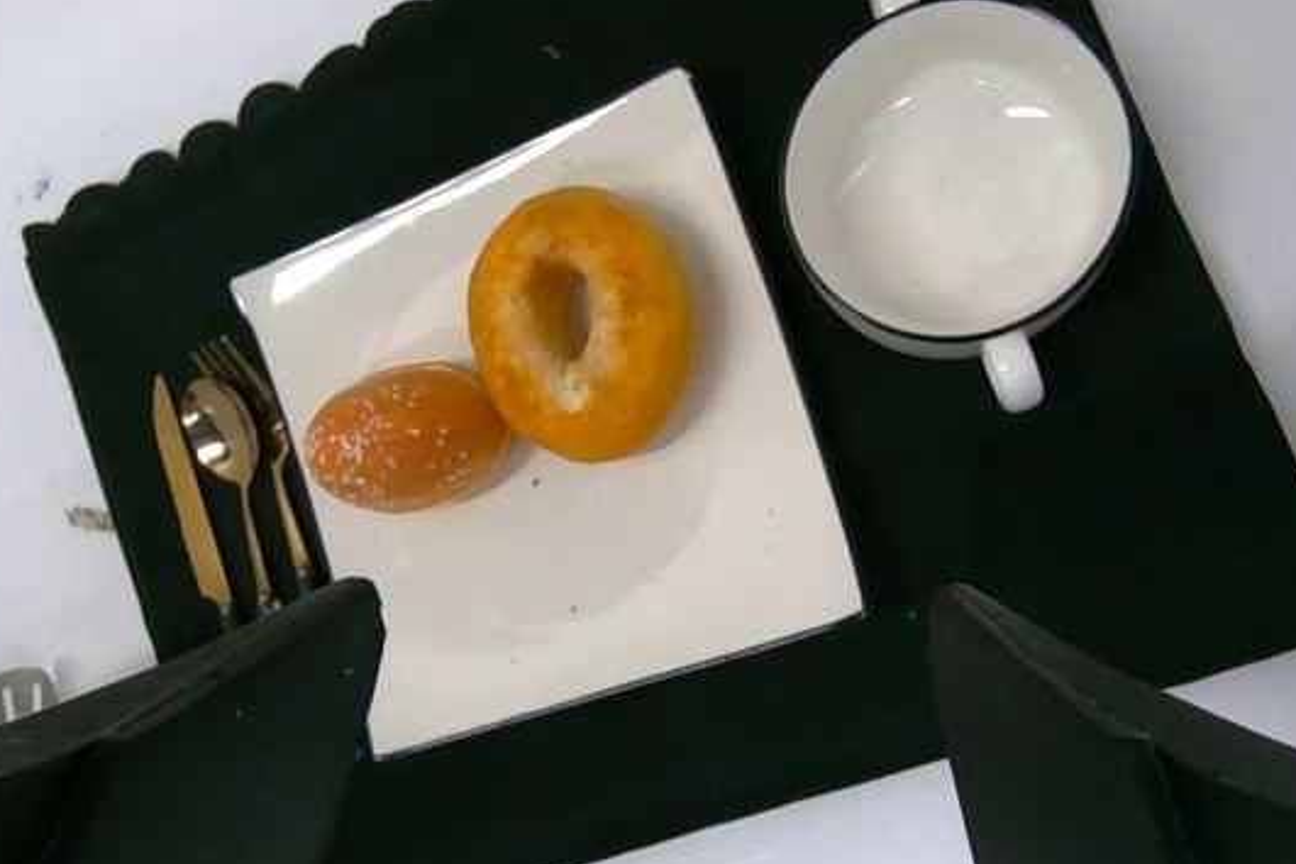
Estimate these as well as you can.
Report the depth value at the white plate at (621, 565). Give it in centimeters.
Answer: Approximately 36.8 cm.
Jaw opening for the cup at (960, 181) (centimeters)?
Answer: Around 10.7 cm across.
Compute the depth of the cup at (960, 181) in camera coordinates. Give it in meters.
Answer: Maybe 0.328 m.
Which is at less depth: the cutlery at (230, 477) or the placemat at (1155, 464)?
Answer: The nearer one is the placemat.
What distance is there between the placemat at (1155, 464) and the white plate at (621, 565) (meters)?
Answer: They're about 0.192 m apart.
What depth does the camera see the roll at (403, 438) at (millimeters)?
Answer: Roughly 349 mm.
